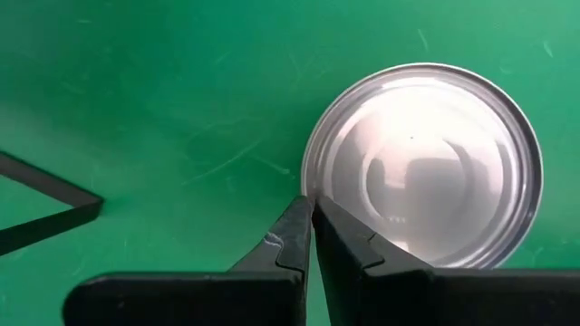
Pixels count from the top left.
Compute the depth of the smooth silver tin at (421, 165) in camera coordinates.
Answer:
I'd estimate 0.131 m.
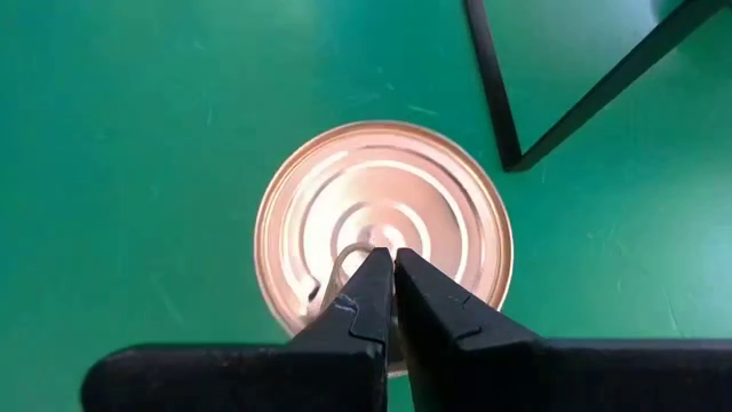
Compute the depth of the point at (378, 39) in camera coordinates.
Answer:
I'd estimate 0.209 m.
